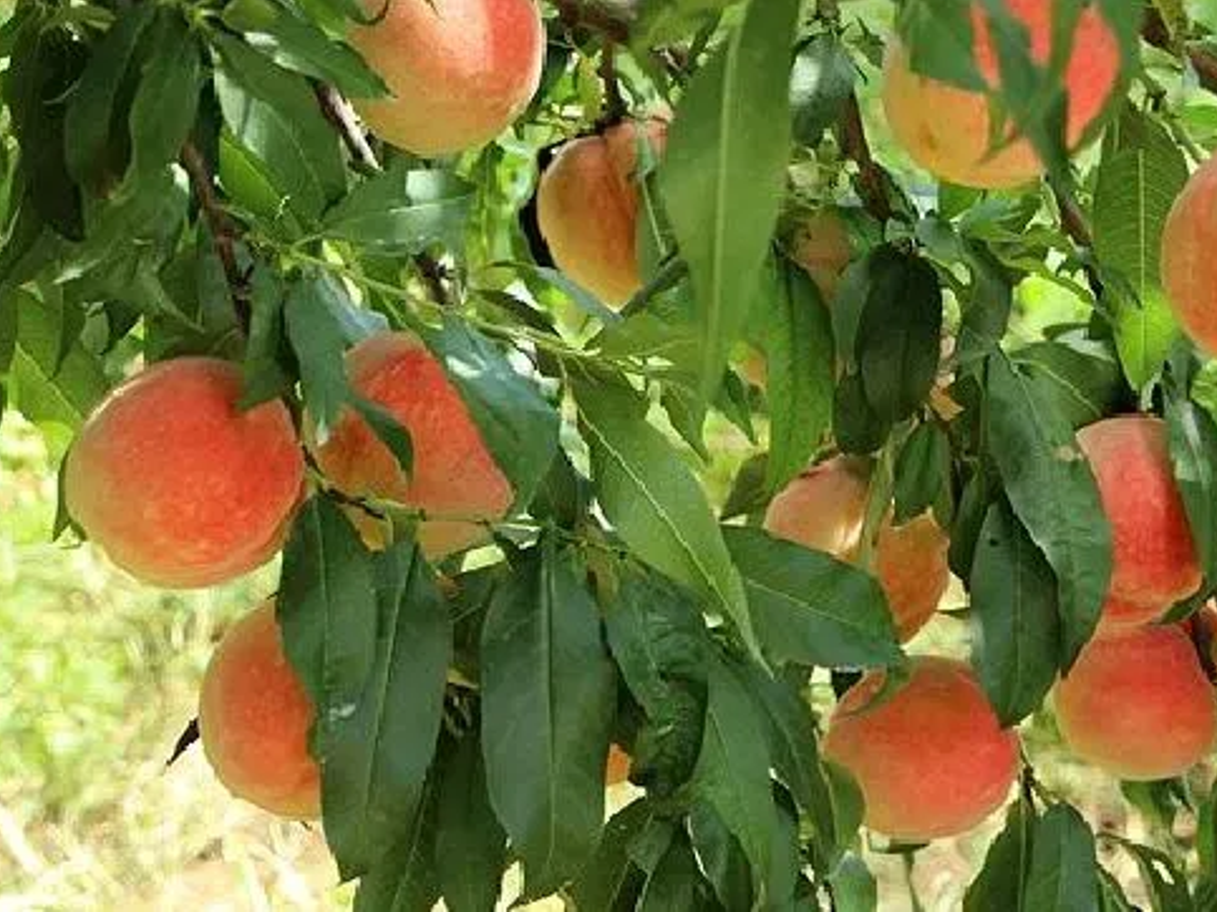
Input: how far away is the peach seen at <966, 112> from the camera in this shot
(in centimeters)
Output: 117.5 cm
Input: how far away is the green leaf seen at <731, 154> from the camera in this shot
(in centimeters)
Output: 92.5 cm
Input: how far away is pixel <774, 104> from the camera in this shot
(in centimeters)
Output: 92.8 cm
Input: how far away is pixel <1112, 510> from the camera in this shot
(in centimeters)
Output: 146.3 cm
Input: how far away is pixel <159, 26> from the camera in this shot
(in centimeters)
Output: 122.1 cm
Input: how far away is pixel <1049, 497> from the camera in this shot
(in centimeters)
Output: 141.4 cm
